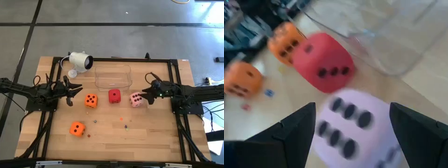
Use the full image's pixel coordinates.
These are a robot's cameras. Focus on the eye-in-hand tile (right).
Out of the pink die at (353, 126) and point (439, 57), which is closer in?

the pink die at (353, 126)

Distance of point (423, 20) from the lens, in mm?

247 millimetres

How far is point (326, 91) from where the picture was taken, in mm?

268 millimetres

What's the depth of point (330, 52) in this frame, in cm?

23.0 centimetres

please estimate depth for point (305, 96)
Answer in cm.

32.4 centimetres

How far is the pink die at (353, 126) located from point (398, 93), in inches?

4.1 inches

